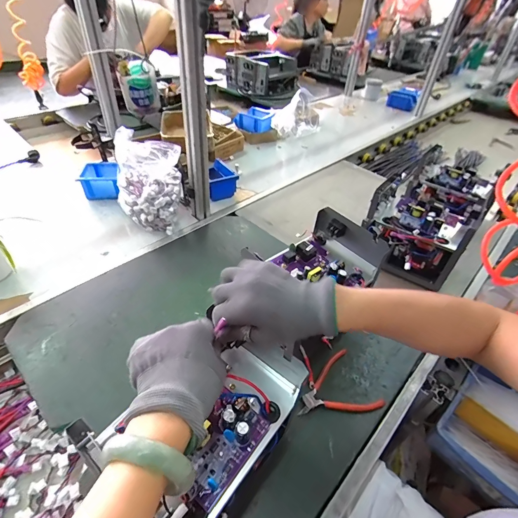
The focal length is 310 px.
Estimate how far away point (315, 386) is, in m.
0.53
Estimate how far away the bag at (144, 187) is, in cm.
81.0
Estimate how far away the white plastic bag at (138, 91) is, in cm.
57.9
